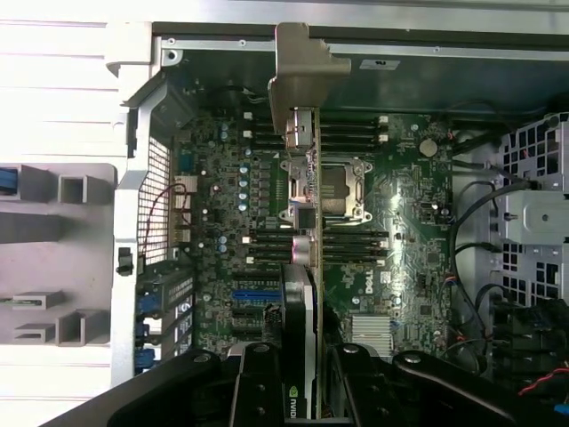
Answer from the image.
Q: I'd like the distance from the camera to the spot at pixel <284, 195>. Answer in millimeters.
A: 389
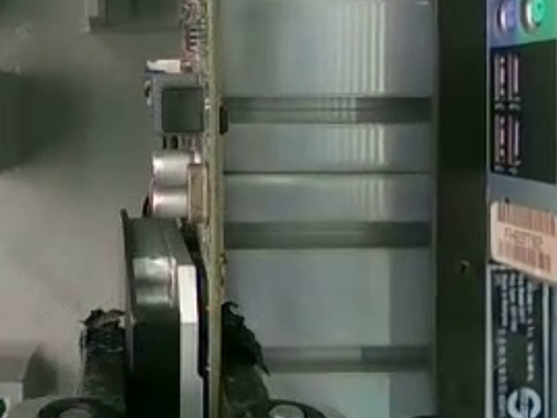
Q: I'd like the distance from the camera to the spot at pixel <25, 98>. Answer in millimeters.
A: 238
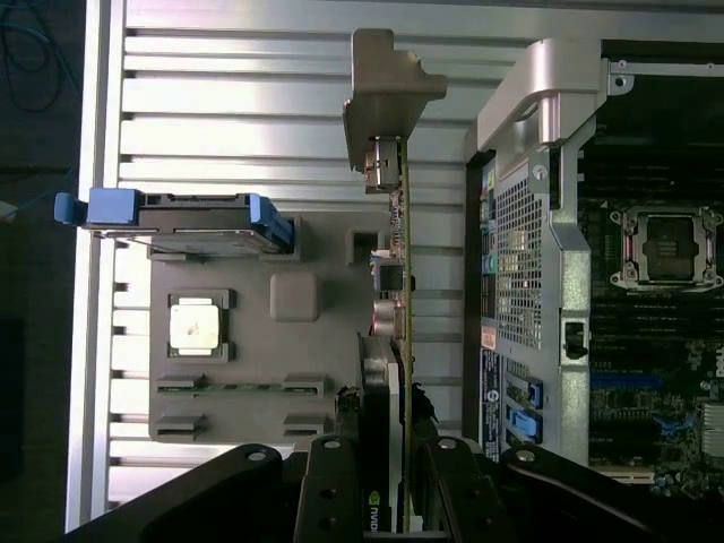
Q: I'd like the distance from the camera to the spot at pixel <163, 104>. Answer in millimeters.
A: 415
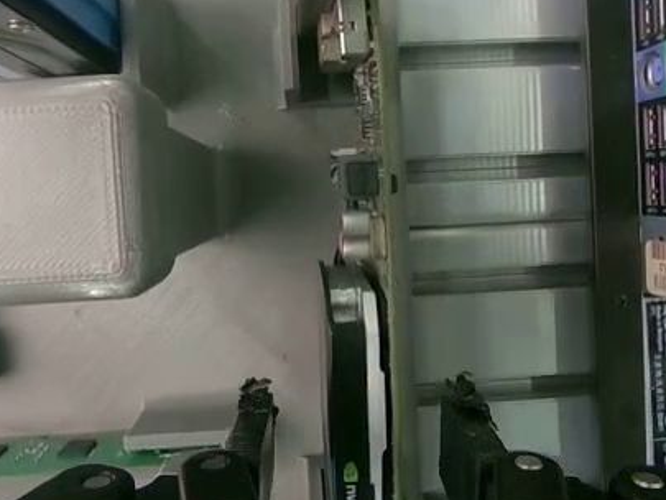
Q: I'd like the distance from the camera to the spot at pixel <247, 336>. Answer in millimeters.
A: 225
